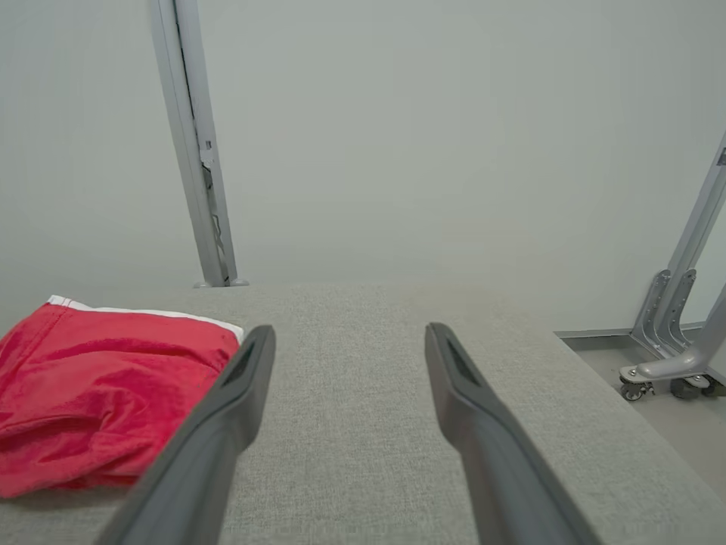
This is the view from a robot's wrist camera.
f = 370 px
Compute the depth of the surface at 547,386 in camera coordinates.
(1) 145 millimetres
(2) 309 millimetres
(2) 309 millimetres
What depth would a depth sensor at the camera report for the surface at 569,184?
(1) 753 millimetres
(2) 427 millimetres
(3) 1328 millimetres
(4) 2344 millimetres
(1) 753 millimetres
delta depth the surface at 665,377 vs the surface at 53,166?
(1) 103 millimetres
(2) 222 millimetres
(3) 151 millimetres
(2) 222 millimetres
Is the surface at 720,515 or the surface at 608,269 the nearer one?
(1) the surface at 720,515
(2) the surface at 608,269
(1) the surface at 720,515
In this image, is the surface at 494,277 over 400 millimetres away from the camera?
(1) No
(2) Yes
(2) Yes
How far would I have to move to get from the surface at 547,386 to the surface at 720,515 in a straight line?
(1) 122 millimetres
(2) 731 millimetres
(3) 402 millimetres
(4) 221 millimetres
(1) 122 millimetres
